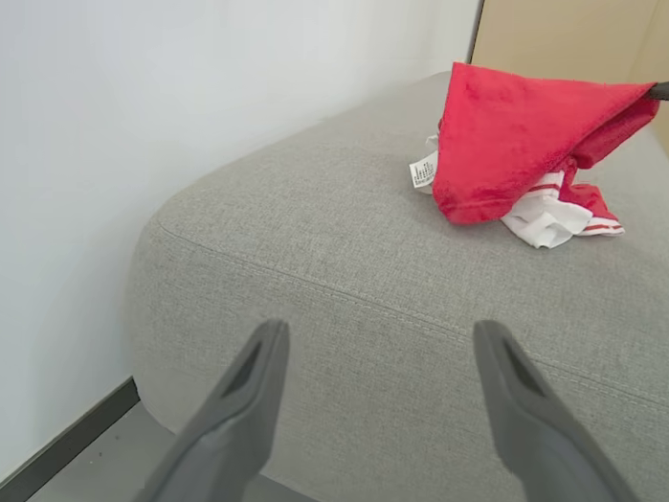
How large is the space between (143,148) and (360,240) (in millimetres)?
293

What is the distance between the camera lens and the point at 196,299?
377 millimetres

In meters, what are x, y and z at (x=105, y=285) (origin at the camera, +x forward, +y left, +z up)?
(0.538, 0.249, -0.038)

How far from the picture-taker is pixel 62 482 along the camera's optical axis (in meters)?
0.544

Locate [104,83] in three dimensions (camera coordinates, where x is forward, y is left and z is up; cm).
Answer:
(45.3, 20.9, 15.3)

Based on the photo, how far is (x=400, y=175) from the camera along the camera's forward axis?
0.439 m

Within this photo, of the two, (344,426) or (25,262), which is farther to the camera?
(25,262)

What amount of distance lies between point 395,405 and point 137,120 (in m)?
0.385

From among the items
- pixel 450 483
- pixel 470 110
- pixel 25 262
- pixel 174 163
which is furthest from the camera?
pixel 174 163

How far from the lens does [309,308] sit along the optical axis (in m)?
0.341

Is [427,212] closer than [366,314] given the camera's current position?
No

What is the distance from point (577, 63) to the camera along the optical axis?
4.937 ft

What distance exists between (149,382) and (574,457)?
1.423 feet

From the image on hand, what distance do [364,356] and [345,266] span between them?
2.62 inches

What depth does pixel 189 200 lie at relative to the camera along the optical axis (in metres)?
0.420

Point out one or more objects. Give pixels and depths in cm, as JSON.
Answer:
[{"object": "clothing", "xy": [513, 127], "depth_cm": 34.9}, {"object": "tan panel", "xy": [590, 3], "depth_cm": 141.0}]

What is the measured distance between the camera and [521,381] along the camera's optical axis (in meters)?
0.081

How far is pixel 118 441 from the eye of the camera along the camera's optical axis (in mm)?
596
